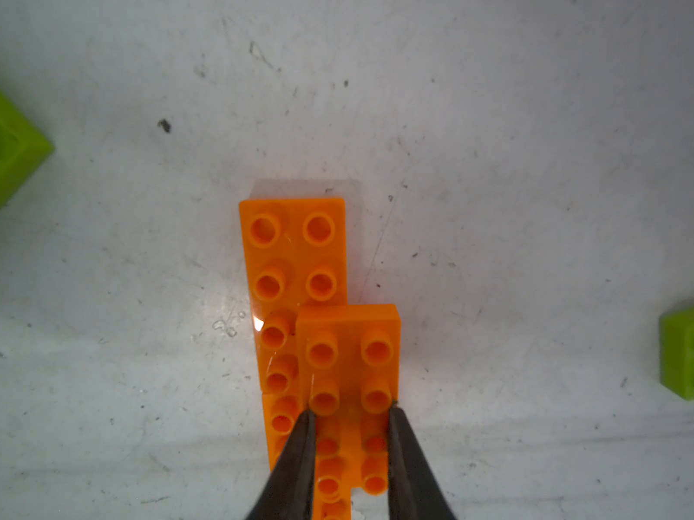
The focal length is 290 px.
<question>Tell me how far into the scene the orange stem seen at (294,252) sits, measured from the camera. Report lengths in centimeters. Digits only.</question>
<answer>8.6</answer>
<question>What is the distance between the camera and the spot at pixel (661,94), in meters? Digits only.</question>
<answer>0.086</answer>
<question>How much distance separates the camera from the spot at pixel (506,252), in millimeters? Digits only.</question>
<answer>98</answer>
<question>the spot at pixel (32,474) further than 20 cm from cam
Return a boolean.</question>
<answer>False</answer>
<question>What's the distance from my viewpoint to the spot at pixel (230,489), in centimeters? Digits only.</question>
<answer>12.4</answer>
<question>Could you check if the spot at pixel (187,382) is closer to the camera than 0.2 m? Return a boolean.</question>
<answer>True</answer>
